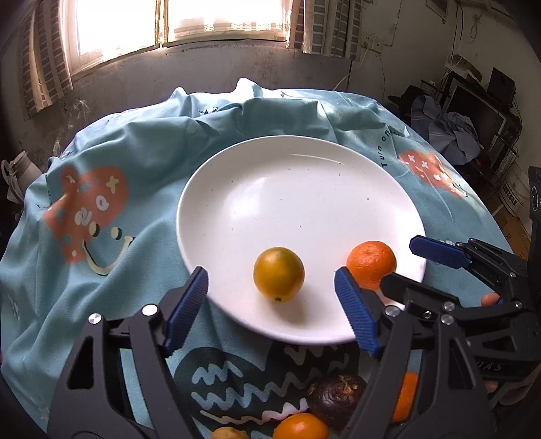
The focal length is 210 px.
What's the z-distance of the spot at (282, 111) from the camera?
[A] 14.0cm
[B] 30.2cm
B
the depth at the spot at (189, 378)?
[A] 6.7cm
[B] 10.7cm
B
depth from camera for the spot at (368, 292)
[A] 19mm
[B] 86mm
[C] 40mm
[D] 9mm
B
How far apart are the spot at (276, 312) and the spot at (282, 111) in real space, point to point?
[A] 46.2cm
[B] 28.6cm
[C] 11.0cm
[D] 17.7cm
B
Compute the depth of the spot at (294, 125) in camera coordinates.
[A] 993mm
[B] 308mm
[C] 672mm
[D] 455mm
B
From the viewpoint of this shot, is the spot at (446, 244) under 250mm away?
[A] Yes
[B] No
A
